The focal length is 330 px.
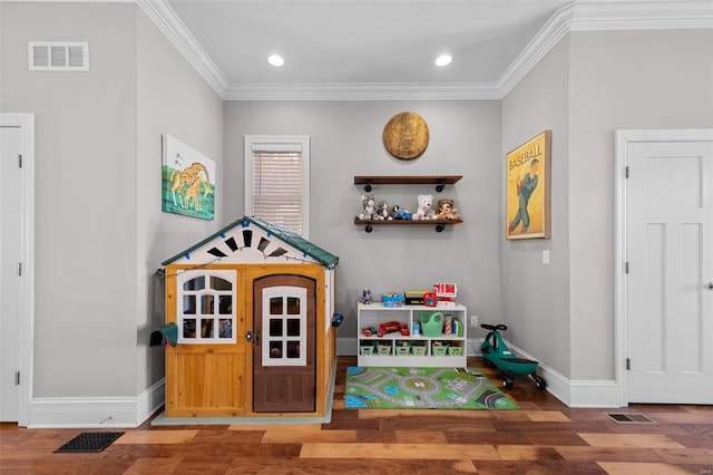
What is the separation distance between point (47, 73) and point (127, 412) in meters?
2.37

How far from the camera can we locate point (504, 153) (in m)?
3.75

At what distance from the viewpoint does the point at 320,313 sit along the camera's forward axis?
7.89 ft

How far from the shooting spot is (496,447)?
2045 millimetres

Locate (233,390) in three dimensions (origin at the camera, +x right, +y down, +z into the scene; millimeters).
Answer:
(-887, 1104, 2402)

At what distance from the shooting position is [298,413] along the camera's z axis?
2.39 meters

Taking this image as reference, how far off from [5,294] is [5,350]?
1.24 feet

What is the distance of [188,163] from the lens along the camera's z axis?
9.72ft

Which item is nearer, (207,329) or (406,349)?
(207,329)

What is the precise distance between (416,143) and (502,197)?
116 centimetres

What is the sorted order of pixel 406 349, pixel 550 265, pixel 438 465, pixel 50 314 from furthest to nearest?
pixel 406 349
pixel 550 265
pixel 50 314
pixel 438 465

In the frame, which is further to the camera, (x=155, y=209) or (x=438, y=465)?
(x=155, y=209)

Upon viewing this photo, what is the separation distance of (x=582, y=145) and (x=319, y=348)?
2537 millimetres

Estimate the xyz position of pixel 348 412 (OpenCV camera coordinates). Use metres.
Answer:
(-0.06, 1.29, 2.47)

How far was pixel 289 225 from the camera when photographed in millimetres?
3852

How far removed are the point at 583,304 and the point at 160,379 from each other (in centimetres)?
332

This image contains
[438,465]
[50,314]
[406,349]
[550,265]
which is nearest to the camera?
[438,465]

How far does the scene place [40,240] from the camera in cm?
226

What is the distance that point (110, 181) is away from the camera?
230cm

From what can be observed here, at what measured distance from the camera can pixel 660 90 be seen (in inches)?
100

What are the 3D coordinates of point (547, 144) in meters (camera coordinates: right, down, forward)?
(1.62, -0.79, 2.83)

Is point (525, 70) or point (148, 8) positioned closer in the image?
point (148, 8)

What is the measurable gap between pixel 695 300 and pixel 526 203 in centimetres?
140
